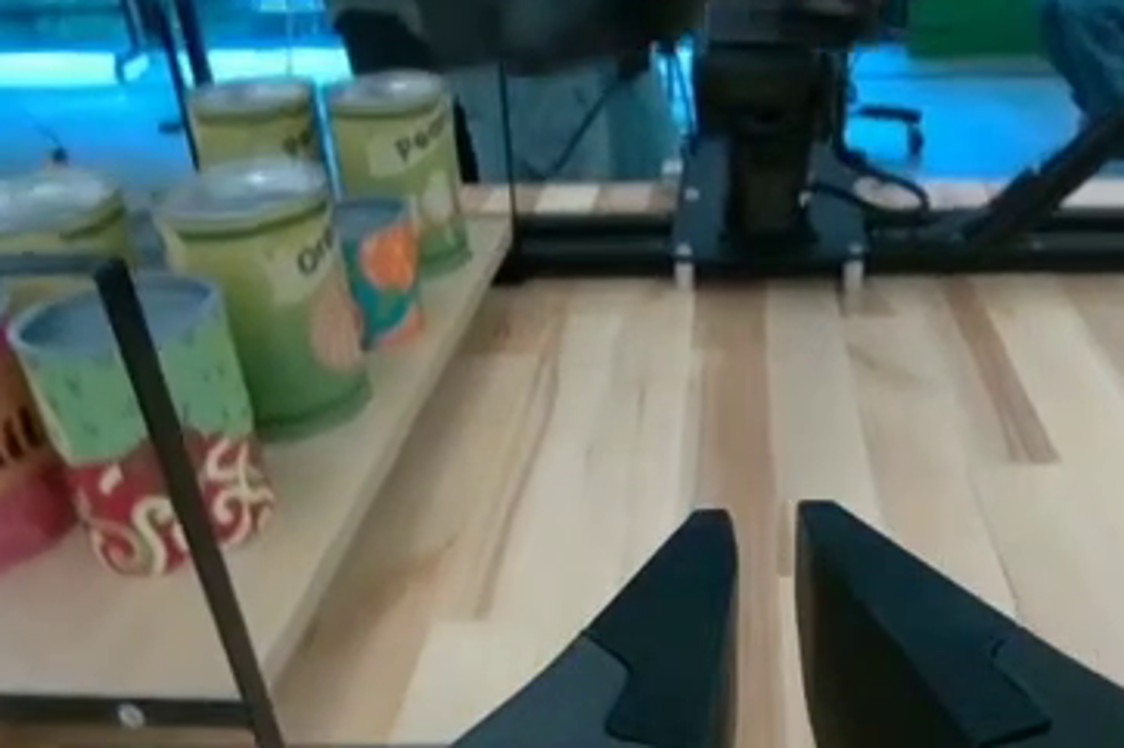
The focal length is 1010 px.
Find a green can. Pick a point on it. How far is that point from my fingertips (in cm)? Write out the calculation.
Where the fingertips would meet: at (758, 548), depth ~ 11.0 cm
Green can: at (243, 221), depth ~ 36.8 cm
Forward = object depth - fingertip depth = 36.8 - 11.0 = 25.8 cm
Right of the fingertips ~ -16.4 cm
Down from the fingertips ~ -7.4 cm
Total distance = sqrt(forward**2 + right**2 + down**2) = sqrt(25.8**2 + (-16.4)**2 + (-7.4)**2) = 31.5 cm
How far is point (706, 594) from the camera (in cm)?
8.2
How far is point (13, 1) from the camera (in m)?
3.584
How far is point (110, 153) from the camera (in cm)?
343.3
